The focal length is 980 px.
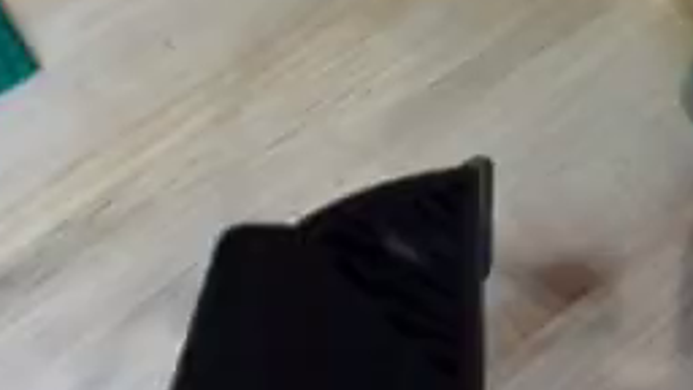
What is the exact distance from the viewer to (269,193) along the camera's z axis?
0.399 m

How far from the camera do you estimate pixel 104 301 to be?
395mm

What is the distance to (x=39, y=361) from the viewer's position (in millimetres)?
393

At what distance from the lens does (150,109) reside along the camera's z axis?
1.336 feet

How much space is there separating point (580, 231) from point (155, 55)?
0.186 metres

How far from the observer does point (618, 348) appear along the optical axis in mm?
380

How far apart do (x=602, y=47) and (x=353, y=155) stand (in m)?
0.114

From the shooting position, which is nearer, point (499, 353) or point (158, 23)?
point (499, 353)

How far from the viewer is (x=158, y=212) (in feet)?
1.312

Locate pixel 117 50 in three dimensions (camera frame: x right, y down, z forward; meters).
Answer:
(-0.091, -0.059, 0.412)

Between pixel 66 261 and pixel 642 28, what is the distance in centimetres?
24.9

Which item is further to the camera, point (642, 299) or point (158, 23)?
point (158, 23)

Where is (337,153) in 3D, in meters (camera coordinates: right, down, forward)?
(-0.003, -0.017, 0.400)

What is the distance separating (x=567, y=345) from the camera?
382mm

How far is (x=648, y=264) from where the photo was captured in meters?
0.385

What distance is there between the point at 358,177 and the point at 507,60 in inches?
3.08

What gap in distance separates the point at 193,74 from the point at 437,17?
0.102 metres

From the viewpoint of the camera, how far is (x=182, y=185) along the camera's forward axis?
401mm

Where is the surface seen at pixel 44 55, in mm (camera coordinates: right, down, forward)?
(-119, -57, 414)
